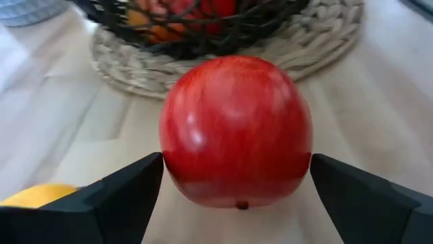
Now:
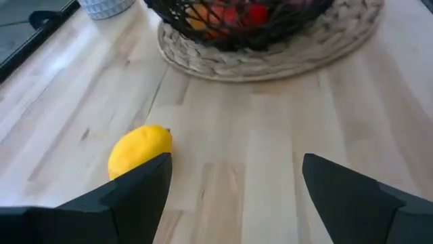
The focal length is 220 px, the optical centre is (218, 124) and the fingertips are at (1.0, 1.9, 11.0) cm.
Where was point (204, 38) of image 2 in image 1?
[148, 41]
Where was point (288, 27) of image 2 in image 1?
[264, 22]
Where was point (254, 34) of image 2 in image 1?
[220, 32]
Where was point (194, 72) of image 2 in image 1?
[137, 90]
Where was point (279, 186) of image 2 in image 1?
out of view
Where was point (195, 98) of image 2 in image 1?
[138, 126]
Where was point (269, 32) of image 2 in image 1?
[240, 30]
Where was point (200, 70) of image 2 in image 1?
[146, 86]
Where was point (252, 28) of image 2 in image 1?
[216, 19]
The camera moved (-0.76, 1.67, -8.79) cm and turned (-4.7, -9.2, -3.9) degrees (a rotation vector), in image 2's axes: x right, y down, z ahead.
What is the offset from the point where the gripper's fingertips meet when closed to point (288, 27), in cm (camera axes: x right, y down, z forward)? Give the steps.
Same point in image 1: (264, 22)
Lens distortion: small
With the camera's turn undone = (264, 22) rotated by (4.7, 9.2, 3.9) degrees = (314, -2)
Shift in y = -2 - 27 = -29 px
Pixels from centre = -2 - 124 = -126 px
Depth = (focal length × move down - pixels from centre × move ahead) / shift = (220 × 1.67 - (-126) × (-8.79)) / (-29) = (367.4 - 1107.54) / (-29) = -740.14 / (-29) = 25.5 cm
Right of the camera = (x - centre x) × depth / focal length = (288 - 218) × 25.5 / 220 = 8.1 cm
Down from the camera = (y - centre y) × depth / focal length = (27 - 124) × 25.5 / 220 = -11.2 cm
From the fingertips = (right, down, depth) - fingertips = (8.1, -11.2, 25.5) - (1.0, 1.9, 11.0) = (7.1, -13.1, 14.5) cm
Between the fingers? no
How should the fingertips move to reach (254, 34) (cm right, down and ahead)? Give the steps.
Same point in image 1: (220, 32)
Lens distortion: small
With the camera's turn undone = (220, 32) rotated by (4.7, 9.2, 3.9) degrees = (264, 10)
Shift in y = 10 - 34 = -24 px
Pixels from centre = 10 - 124 = -114 px
Depth = (focal length × move down - pixels from centre × move ahead) / shift = (220 × 1.67 - (-114) × (-8.79)) / (-24) = (367.4 - 1002.06) / (-24) = -634.66 / (-24) = 26.4 cm
Right of the camera = (x - centre x) × depth / focal length = (254 - 218) × 26.4 / 220 = 4.3 cm
Down from the camera = (y - centre y) × depth / focal length = (34 - 124) × 26.4 / 220 = -10.8 cm
From the fingertips = (right, down, depth) - fingertips = (4.3, -10.8, 26.4) - (1.0, 1.9, 11.0) = (3.3, -12.7, 15.4) cm
Between the fingers? no
